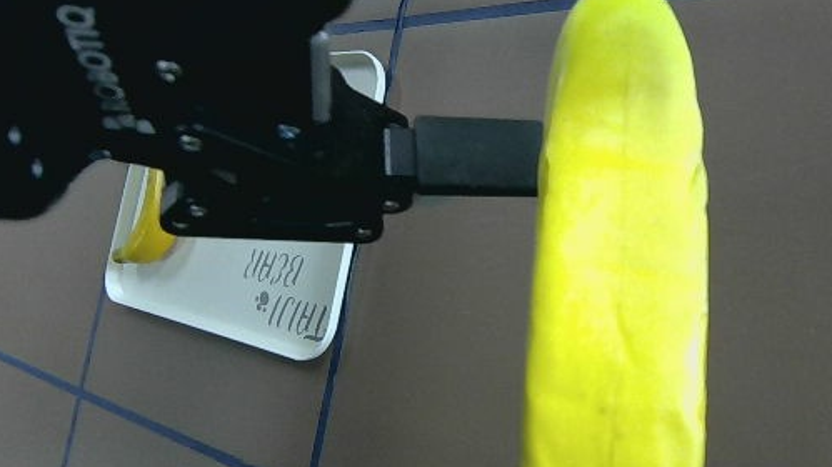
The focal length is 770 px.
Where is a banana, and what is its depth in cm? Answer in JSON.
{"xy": [614, 416], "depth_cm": 12.5}
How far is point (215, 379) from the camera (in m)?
0.716
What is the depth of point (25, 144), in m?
0.168
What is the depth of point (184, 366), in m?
0.750
